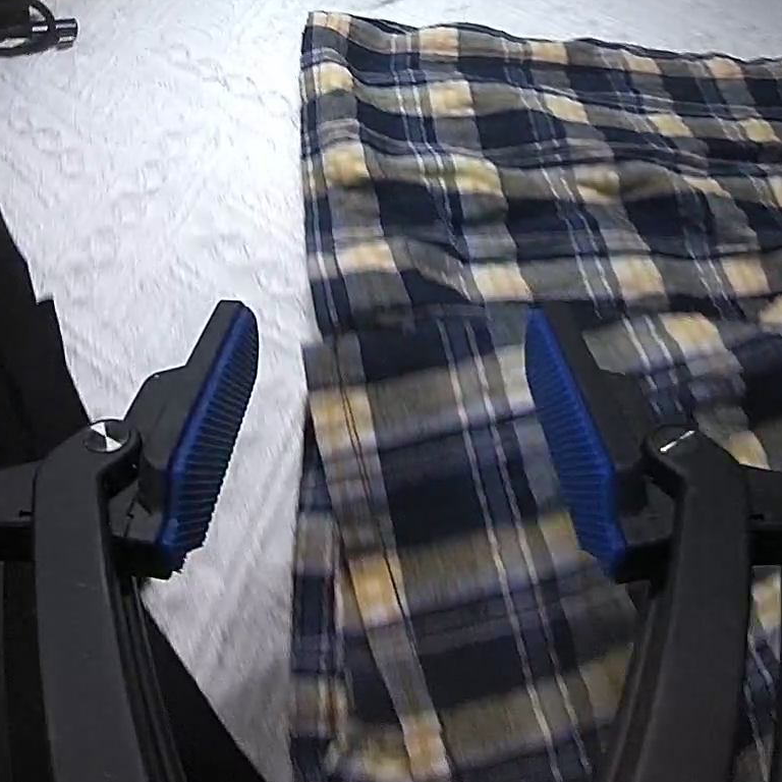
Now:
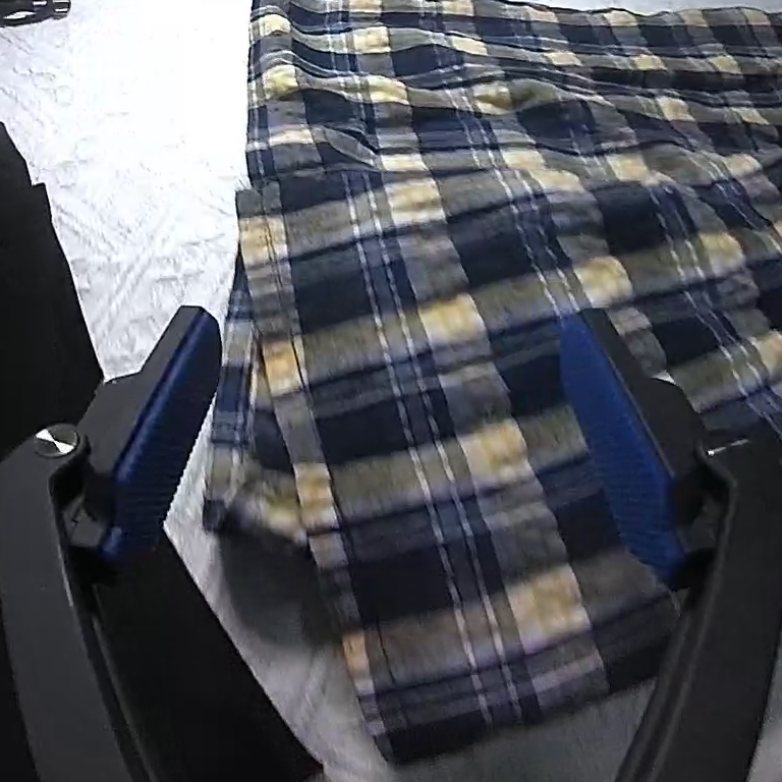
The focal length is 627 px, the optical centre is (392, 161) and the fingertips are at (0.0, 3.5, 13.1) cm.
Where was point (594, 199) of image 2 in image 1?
[737, 363]
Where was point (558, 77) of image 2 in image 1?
[671, 158]
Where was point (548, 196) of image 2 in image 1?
[688, 362]
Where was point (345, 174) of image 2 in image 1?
[442, 324]
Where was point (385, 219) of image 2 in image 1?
[498, 398]
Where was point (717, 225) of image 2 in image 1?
out of view
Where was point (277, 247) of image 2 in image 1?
[362, 433]
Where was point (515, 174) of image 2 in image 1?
[648, 327]
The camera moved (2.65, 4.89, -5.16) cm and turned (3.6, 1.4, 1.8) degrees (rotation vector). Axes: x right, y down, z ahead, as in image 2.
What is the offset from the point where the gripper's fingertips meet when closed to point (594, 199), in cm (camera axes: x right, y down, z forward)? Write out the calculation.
In image 1: (737, 363)
Lens distortion: too large to triangulate
Depth ≈ 19.7 cm
Right of the camera ≈ 6.6 cm
Down from the camera ≈ 1.2 cm
Offset = (right, down, depth) - fingertips = (6.6, 1.2, 19.7) - (0.0, 3.5, 13.1) = (6.6, -2.3, 6.6) cm
Would the fingertips close on that exact spot? no
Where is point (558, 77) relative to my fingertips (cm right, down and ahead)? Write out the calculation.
In image 1: (671, 158)
Lens distortion: significant, but it mostly cancels in the depth
Corrected for the turn = (671, 158) rotated by (-3.6, -1.4, -1.8) degrees = (654, 189)
Shift in y = 189 - 77 = 112 px
Pixels from centre = 189 - 161 = 28 px
Depth = (focal length · move down - pixels from centre · move ahead) / shift = (627 · 4.89 - 28 · (-5.16)) / 112 = (3066.03 - (-144.48)) / 112 = 3210.51 / 112 = 28.7 cm
Right of the camera ≈ 7.9 cm
Down from the camera ≈ -3.9 cm
Offset = (right, down, depth) - fingertips = (7.9, -3.9, 28.7) - (0.0, 3.5, 13.1) = (7.9, -7.4, 15.6) cm
Would the fingertips close on that exact spot? no
